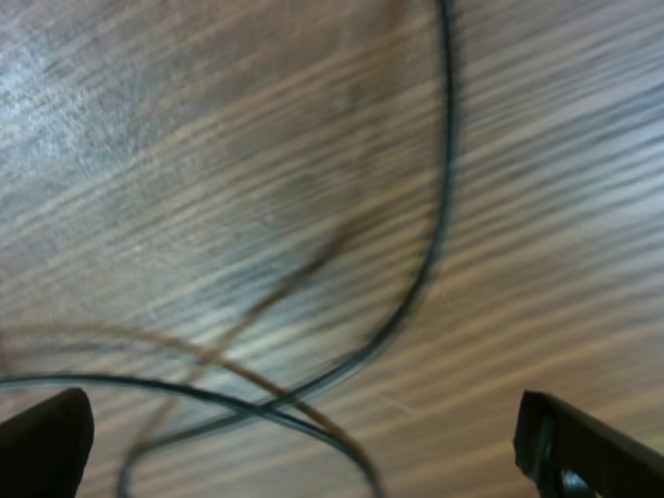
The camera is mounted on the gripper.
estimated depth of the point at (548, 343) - 138 millimeters
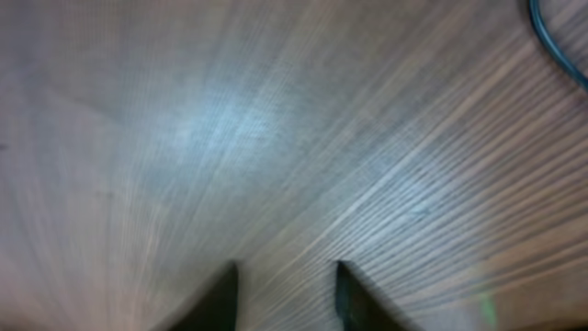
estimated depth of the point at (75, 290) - 455 millimeters
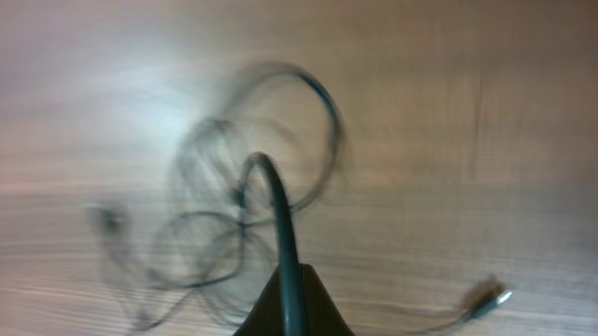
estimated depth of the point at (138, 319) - 370 millimeters
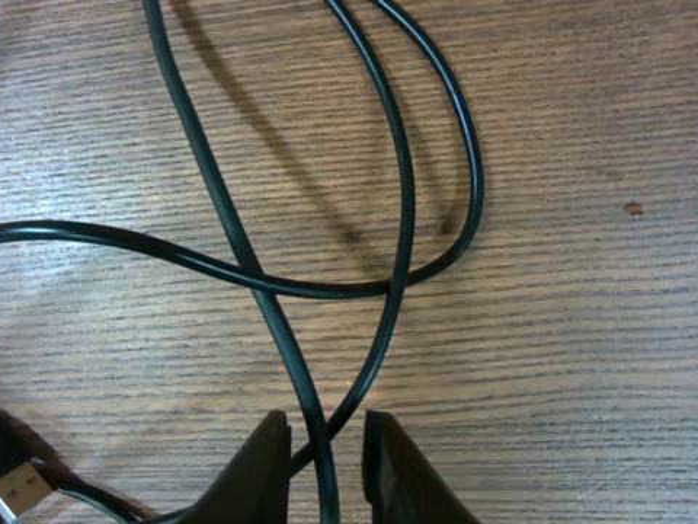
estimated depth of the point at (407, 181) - 124 millimeters
